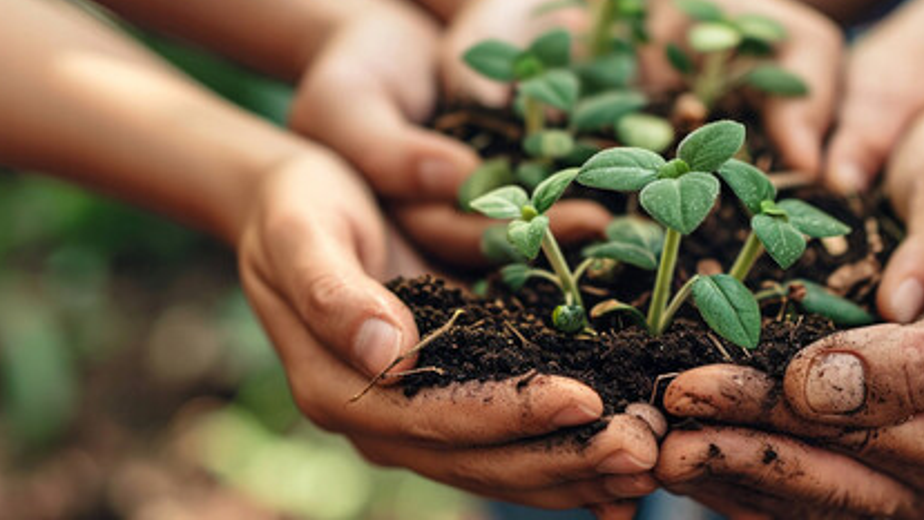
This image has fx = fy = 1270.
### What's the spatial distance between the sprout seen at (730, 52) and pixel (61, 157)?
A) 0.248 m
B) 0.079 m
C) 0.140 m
A) 0.248 m

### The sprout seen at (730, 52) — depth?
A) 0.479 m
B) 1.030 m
A) 0.479 m

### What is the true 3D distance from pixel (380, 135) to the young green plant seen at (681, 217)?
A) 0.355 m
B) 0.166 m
B) 0.166 m

